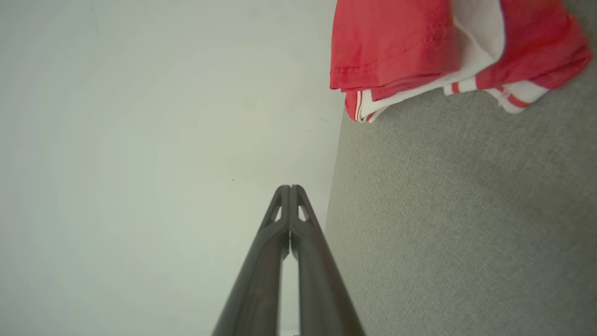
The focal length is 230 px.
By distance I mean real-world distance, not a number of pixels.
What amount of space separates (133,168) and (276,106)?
16.16 inches

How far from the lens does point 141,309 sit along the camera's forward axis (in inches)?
36.02

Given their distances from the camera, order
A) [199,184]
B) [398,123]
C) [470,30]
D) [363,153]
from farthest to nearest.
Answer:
[199,184] → [363,153] → [398,123] → [470,30]

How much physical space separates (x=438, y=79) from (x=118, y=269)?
1.050 m

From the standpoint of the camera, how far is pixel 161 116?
538mm

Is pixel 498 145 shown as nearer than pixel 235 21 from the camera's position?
Yes

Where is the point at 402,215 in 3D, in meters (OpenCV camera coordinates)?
(0.095, 0.044, 0.206)

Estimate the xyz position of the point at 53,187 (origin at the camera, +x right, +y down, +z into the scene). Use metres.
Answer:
(-0.658, 0.056, 0.588)

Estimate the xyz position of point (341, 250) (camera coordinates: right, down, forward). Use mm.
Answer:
(73, 141, 387)

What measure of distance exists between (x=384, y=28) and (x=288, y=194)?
0.356ft

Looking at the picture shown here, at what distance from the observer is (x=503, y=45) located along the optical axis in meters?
0.089

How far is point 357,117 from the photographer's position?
20.9cm

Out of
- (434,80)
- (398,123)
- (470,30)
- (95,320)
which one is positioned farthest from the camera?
(95,320)

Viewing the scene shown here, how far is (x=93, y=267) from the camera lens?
75.4 cm

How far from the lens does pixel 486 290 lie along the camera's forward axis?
12.9 centimetres

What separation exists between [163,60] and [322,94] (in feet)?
1.180

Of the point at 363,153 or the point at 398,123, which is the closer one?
the point at 398,123

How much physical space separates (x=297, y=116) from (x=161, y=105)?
0.322 meters

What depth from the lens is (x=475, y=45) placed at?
0.301ft

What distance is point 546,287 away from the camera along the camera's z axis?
0.328ft

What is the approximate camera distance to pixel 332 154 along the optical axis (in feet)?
2.092

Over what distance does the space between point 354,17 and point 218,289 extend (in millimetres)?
920

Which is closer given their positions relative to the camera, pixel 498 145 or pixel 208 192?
pixel 498 145
